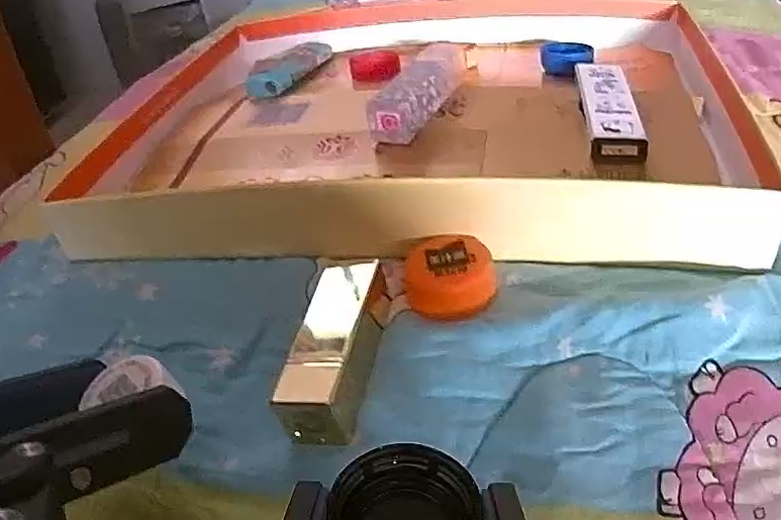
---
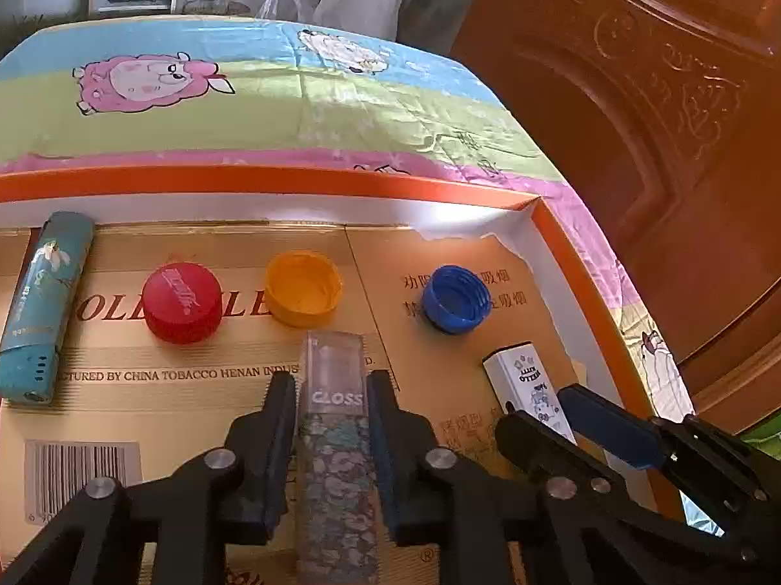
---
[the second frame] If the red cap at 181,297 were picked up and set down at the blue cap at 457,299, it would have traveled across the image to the right.
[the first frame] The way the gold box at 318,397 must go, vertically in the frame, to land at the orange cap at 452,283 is up.
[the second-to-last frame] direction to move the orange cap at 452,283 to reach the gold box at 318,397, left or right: left
